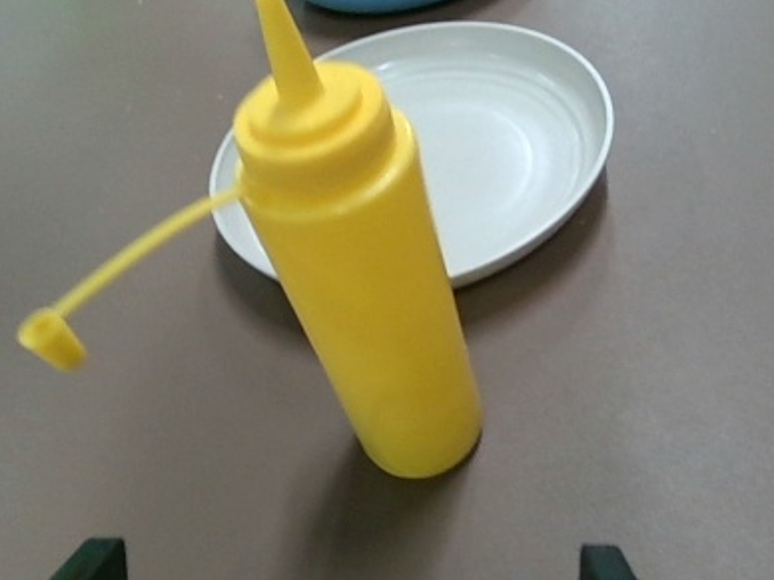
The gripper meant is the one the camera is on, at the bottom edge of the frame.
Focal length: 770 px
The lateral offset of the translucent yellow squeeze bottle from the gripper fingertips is 0.3 in to the left.
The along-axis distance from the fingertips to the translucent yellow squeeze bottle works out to 1.0 in.
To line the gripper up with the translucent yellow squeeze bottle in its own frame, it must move 3.0 in up.
